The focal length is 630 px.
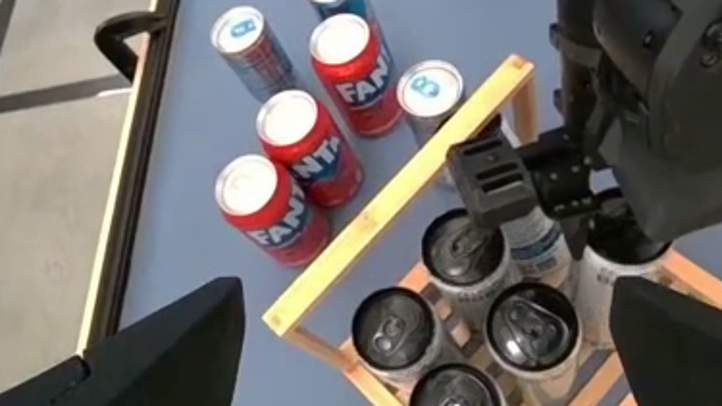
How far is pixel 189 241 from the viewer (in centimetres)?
65.8

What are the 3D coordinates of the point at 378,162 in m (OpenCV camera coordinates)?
(0.018, -0.041, 0.636)

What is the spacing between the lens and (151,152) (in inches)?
28.89

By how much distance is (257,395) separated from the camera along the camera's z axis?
0.558 meters

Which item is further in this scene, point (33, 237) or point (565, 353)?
point (33, 237)

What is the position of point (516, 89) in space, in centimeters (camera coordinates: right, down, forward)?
(10.2, -7.4, 40.7)

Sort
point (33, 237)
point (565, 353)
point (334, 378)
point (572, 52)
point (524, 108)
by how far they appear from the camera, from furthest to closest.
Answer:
point (33, 237) > point (334, 378) > point (524, 108) > point (565, 353) > point (572, 52)

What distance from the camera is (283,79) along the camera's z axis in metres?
0.636

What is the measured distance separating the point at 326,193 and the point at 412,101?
15.1cm

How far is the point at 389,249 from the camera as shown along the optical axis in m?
0.591

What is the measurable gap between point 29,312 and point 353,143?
138.3cm

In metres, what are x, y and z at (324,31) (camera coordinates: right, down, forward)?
(-0.034, -0.160, 0.581)

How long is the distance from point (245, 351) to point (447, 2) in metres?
0.440

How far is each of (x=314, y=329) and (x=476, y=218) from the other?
28.7 cm

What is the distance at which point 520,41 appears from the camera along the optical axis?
25.87 inches

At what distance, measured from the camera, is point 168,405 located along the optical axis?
3.02 inches

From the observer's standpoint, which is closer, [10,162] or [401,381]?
[401,381]

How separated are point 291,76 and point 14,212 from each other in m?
1.542

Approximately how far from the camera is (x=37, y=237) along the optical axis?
70.22 inches

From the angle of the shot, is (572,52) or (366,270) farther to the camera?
(366,270)

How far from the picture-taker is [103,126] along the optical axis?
1915 mm

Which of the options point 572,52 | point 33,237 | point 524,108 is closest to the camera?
point 572,52

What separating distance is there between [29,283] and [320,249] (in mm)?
1425
